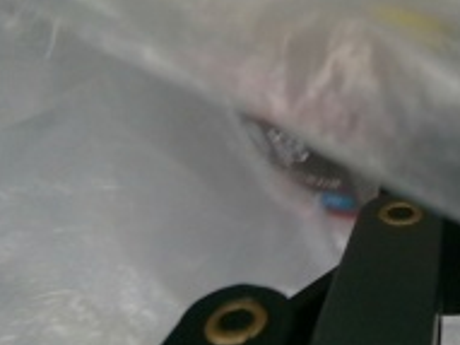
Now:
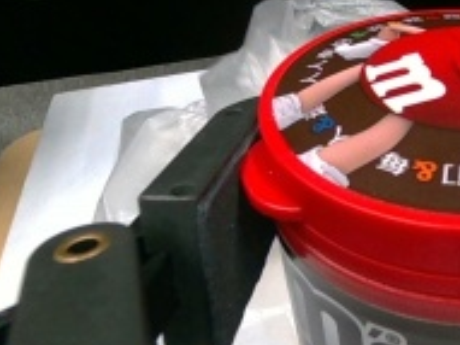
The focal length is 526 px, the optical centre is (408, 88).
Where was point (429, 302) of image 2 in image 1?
moved
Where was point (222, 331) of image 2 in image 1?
on the gripper
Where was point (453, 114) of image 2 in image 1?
moved
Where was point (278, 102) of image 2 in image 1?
moved
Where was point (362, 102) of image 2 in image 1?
moved
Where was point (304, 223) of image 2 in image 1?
on the gripper
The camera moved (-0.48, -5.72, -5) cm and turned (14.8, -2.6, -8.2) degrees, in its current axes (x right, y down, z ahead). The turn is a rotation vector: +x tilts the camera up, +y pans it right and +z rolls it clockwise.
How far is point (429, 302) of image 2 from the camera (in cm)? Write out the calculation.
In image 1: it moved, so can't triangulate
Depth ~ 6.6 cm
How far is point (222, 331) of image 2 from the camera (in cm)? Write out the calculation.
In image 1: it moves with the camera, so can't triangulate
Depth ~ 7.1 cm
